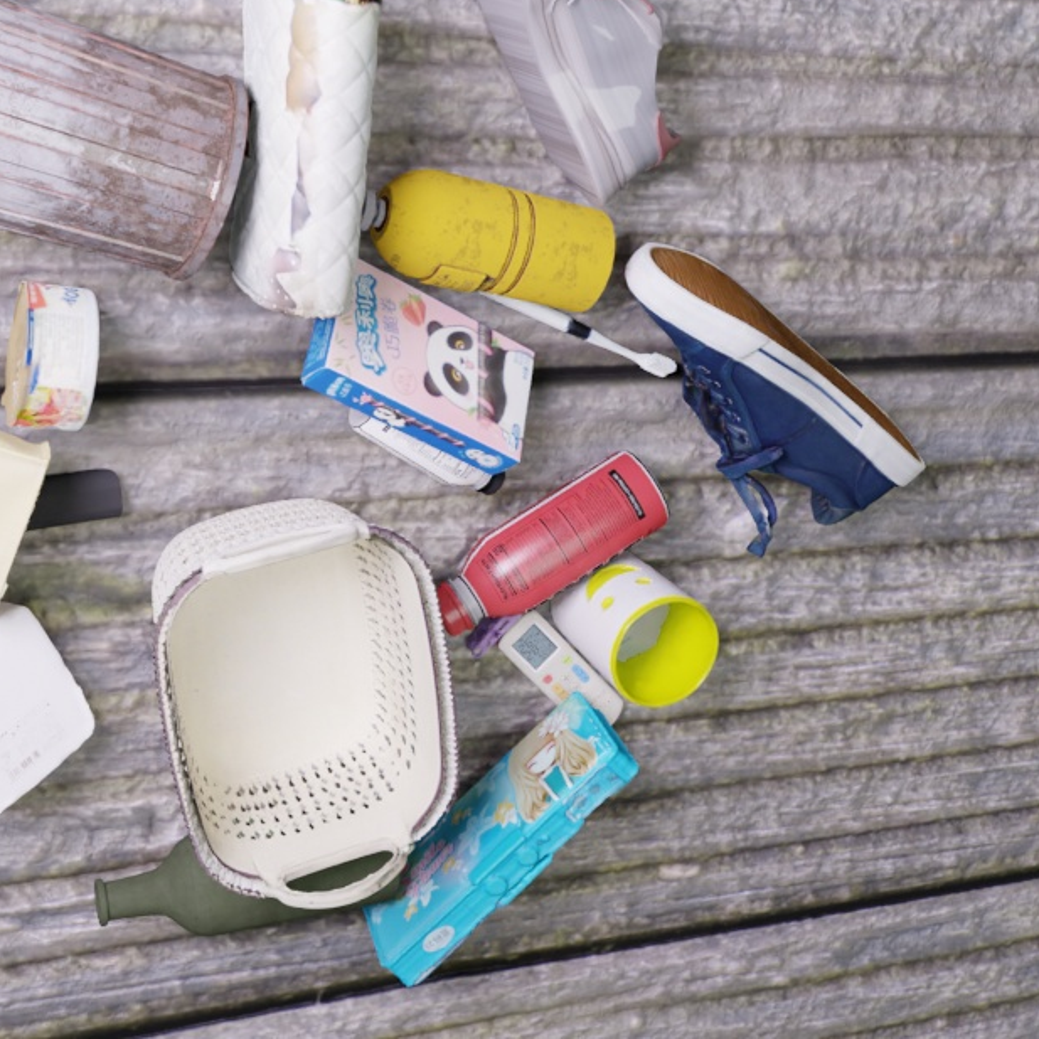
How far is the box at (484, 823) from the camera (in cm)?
110.8
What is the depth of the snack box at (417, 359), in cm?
99.8
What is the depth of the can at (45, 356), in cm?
90.7
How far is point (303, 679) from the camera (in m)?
0.925
